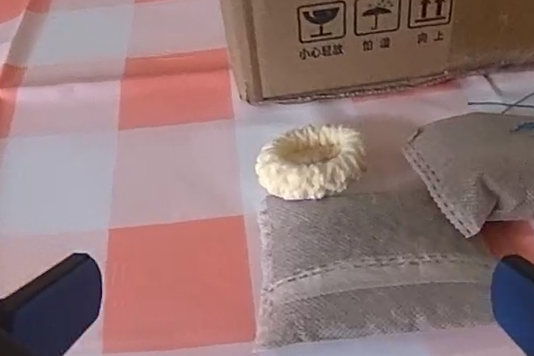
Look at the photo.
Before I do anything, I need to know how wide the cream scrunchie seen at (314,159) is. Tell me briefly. Looks like 0.043m.
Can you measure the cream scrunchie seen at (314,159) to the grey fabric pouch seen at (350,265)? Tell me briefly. approx 0.057m
